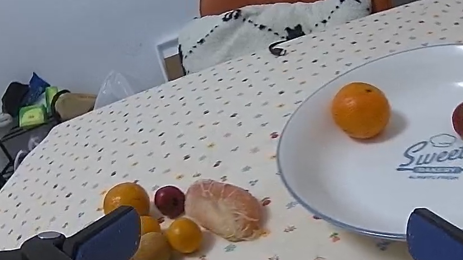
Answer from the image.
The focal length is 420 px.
Judging from the image, how far is the white plate @ column 366, row 186 from the small brown longan-like fruit @ column 152, row 254?
a. 14.9 centimeters b. 8.5 centimeters c. 4.9 centimeters

a

In the real world, how wide is the small orange @ column 360, row 107?
a. 2.2 centimeters b. 8.5 centimeters c. 4.3 centimeters d. 1.1 centimeters

c

